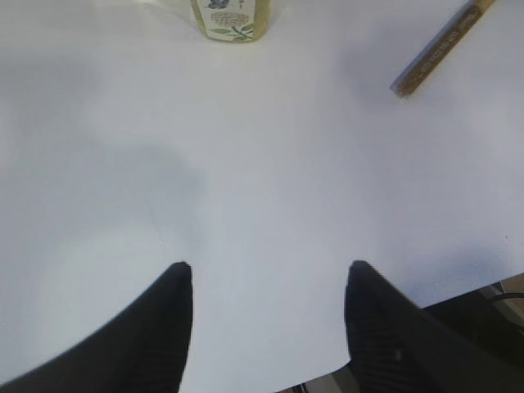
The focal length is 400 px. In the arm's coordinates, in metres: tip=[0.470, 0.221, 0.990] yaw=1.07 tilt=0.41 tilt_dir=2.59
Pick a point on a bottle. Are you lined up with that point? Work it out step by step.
Bottle: pixel (232, 20)
Spot straight below the gripper: (259, 233)
Gap right in the image ≈ -0.023 m
Gap up in the image ≈ 0.158 m
Image right, in the arm's axes = (cos(yaw), sin(yaw)) = (cos(1.07), sin(1.07)) = (0.480, 0.877)
Image up, in the arm's axes = (-sin(yaw), cos(yaw)) = (-0.877, 0.480)
Move = gap right × image right + gap up × image up = -0.023 × (0.480, 0.877) + 0.158 × (-0.877, 0.480) = (-0.150, 0.056) m
New position = tip + move = (0.470, 0.221) + (-0.150, 0.056) = (0.320, 0.277) m
Distance to move = √((-0.150)² + 0.056²) = 0.160 m
Lined up (within 0.02 m)? 0.160 ≥ 0.02, so no
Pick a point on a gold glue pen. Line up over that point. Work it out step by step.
Gold glue pen: pixel (426, 61)
Spot straight below the gripper: (259, 233)
Gap right in the image ≈ 0.137 m
Gap up in the image ≈ 0.145 m
Image right, in the arm's axes = (cos(yaw), sin(yaw)) = (cos(1.07), sin(1.07)) = (0.480, 0.877)
Image up, in the arm's axes = (-sin(yaw), cos(yaw)) = (-0.877, 0.480)
Move = gap right × image right + gap up × image up = 0.137 × (0.480, 0.877) + 0.145 × (-0.877, 0.480) = (-0.061, 0.190) m
New position = tip + move = (0.470, 0.221) + (-0.061, 0.190) = (0.409, 0.411) m
Distance to move = √((-0.061)² + 0.190²) = 0.200 m
Lined up before the move (within 0.02 m)? 0.200 ≥ 0.02, so no
